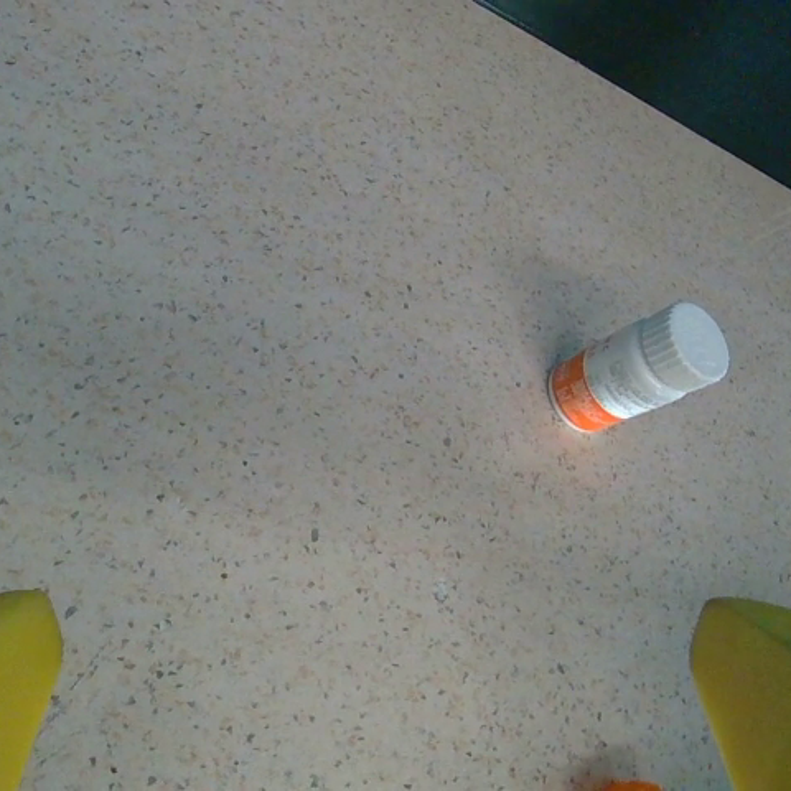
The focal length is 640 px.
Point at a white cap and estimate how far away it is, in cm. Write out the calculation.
Position in the image: (684, 345)
Endpoints: (665, 308), (703, 385)
Size in pixels = √((703 − 665)² + (385 − 308)²) = 86 px
Real size ≈ 3.9 cm
Depth = focal length × real size / size in pixels = 640 × 3.9 / 86 = 29.0 cm
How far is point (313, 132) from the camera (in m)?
0.347
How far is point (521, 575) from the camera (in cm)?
30.7
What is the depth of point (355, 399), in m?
0.299
